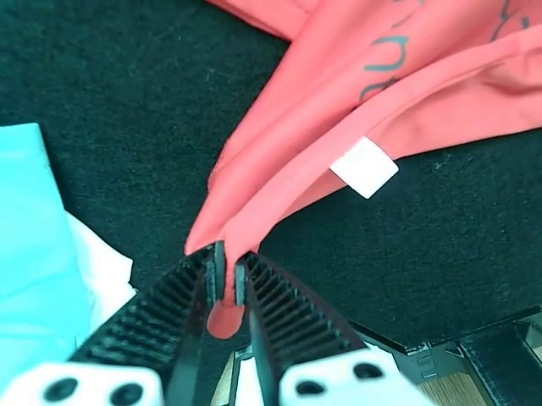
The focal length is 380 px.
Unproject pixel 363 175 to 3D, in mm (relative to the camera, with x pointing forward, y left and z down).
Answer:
(150, -36, -11)

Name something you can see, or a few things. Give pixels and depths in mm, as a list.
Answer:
- light blue cloth [34, 245]: 159 mm
- red shirt [356, 101]: 141 mm

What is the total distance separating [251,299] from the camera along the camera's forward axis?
0.359 feet

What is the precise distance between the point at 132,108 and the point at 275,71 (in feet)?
0.19

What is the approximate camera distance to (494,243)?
7.72 inches

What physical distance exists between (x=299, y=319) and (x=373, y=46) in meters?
0.10

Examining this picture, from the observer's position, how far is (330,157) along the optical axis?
14.1cm

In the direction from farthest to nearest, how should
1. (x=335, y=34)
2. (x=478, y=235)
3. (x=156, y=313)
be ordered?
1. (x=478, y=235)
2. (x=335, y=34)
3. (x=156, y=313)

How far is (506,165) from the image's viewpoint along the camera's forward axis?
0.17 meters

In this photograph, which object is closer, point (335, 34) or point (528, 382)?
point (335, 34)

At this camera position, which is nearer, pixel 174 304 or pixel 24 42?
pixel 174 304

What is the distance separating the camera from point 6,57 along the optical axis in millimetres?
139

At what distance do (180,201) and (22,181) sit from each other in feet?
0.20

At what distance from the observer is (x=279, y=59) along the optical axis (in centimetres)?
14.5

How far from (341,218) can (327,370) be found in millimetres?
111

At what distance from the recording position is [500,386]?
0.659 feet

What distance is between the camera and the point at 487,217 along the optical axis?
18.8 centimetres

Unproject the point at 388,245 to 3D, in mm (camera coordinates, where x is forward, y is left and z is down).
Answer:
(193, -59, 22)
